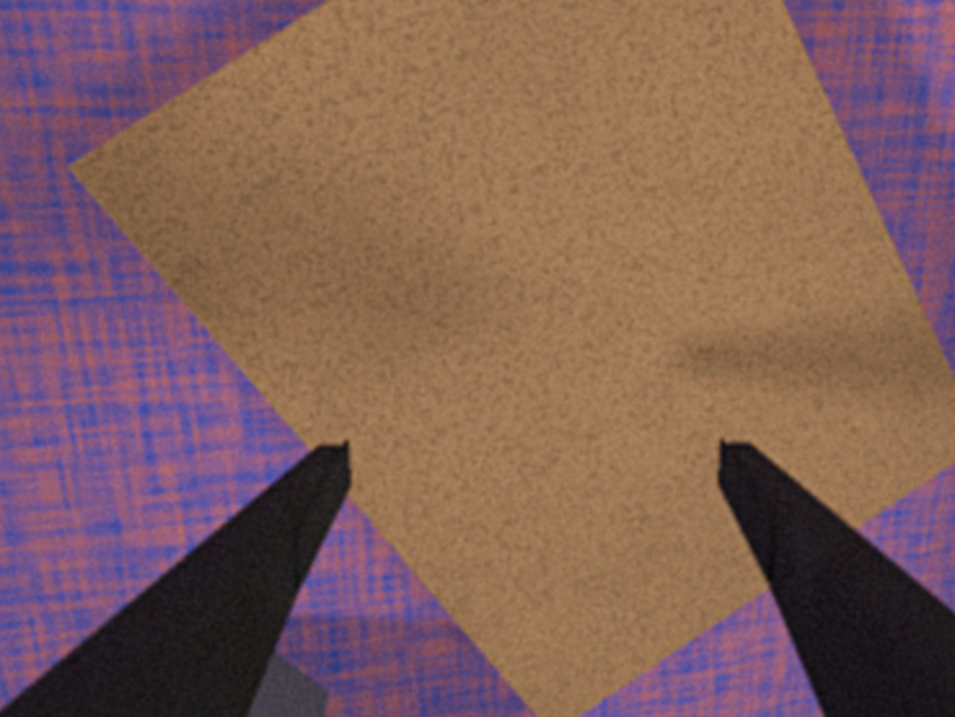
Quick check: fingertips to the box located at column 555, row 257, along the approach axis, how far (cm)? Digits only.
6.8
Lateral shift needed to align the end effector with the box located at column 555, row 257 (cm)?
right by 0.5
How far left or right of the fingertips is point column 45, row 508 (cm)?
left by 15.7
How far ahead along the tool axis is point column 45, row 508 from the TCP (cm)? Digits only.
9.1
